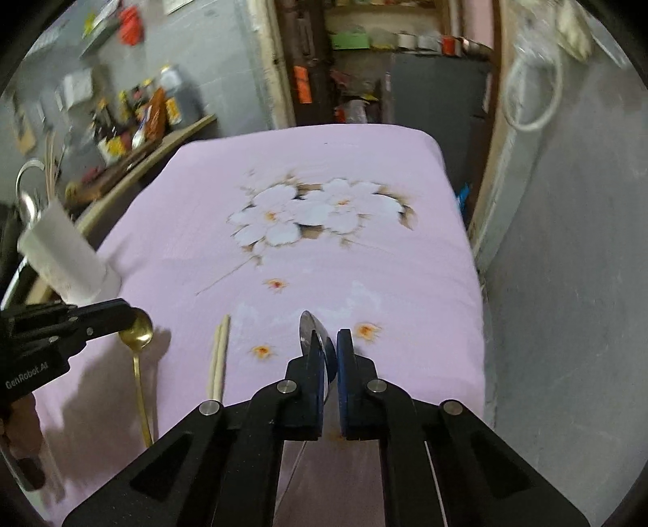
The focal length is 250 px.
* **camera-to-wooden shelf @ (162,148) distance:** 20in.
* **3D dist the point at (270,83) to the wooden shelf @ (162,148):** 15in.
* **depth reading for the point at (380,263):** 7in.
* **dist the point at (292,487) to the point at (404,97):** 45in.
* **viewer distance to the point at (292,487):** 4in.
